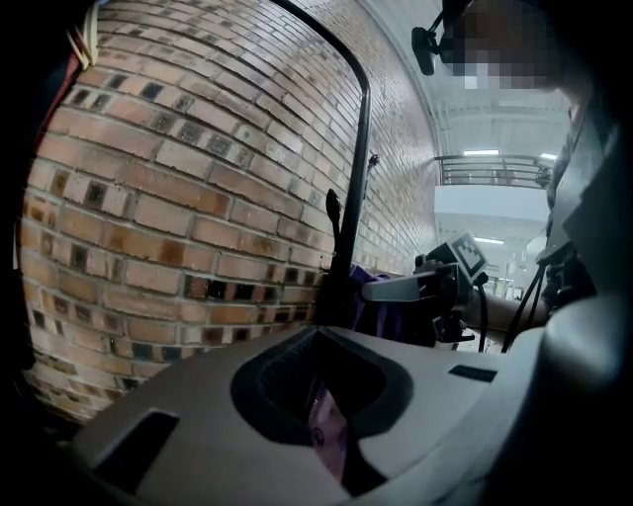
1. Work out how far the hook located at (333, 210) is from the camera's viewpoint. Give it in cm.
About 18.6 cm from the camera.
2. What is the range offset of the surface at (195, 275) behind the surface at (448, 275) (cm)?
By about 10.6 cm.
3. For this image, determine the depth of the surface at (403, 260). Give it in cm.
Maybe 118.9 cm.
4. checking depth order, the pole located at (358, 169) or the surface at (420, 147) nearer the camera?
Going with the pole located at (358, 169).
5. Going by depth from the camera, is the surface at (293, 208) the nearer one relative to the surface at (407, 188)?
Yes.
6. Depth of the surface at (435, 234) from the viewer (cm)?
Close to 304.6 cm.
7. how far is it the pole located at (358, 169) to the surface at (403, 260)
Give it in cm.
120.4 cm or so.
